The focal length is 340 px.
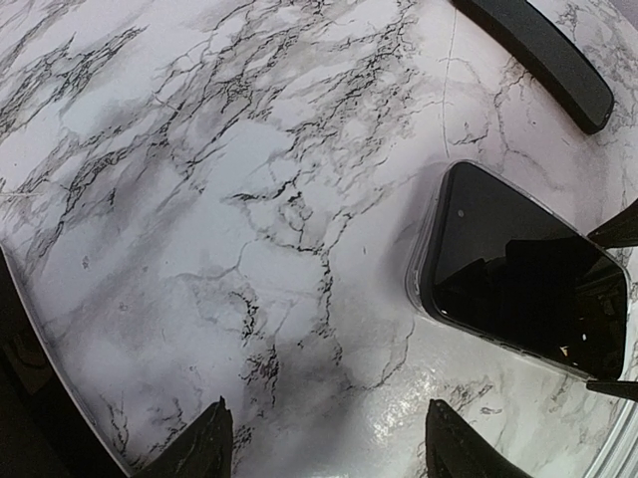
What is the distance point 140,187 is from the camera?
134 mm

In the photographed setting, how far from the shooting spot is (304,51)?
6.39 inches

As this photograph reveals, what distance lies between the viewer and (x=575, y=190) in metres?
0.17

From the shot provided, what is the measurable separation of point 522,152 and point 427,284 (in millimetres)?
110

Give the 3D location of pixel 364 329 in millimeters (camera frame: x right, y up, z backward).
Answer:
(16, -34, -134)

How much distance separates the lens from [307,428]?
0.400ft

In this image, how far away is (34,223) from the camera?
123 millimetres

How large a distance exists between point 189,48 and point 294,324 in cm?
15.6

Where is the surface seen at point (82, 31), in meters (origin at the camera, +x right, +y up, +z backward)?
(-0.161, 0.142, -0.151)

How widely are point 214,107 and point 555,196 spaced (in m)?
0.19

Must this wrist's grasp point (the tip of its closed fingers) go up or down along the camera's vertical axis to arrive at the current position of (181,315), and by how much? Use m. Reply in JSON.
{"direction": "up", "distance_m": 0.025}

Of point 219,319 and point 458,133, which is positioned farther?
point 458,133

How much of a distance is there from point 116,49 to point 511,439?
304 mm

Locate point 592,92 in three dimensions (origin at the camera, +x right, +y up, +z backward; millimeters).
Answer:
(204, 118, -182)

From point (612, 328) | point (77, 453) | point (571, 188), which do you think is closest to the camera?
point (77, 453)

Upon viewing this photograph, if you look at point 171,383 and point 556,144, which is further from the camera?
point 556,144

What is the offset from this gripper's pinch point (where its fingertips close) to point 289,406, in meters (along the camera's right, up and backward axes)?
(-0.015, -0.011, -0.030)

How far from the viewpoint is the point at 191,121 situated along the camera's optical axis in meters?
0.14

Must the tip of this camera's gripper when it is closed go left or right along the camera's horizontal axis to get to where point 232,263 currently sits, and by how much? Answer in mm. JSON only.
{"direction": "left", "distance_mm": 38}

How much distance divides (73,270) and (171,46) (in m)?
0.13

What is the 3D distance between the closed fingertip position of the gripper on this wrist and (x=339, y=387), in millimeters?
35

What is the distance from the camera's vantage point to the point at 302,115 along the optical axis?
0.500 ft

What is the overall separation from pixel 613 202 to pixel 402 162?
165 millimetres

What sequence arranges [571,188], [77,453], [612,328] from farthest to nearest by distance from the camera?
1. [571,188]
2. [612,328]
3. [77,453]

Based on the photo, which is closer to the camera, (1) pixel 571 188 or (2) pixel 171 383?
(2) pixel 171 383

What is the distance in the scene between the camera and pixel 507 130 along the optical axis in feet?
0.56

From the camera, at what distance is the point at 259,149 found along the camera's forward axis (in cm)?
14.5
